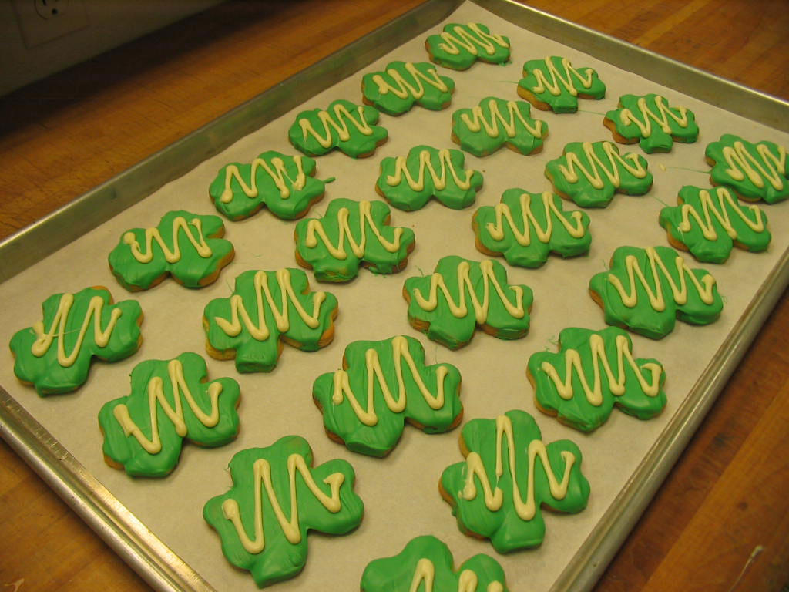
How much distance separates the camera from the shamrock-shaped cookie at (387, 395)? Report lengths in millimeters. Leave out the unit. 621
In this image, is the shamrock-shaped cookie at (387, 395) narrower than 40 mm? no
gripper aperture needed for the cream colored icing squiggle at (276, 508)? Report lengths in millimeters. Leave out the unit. 67
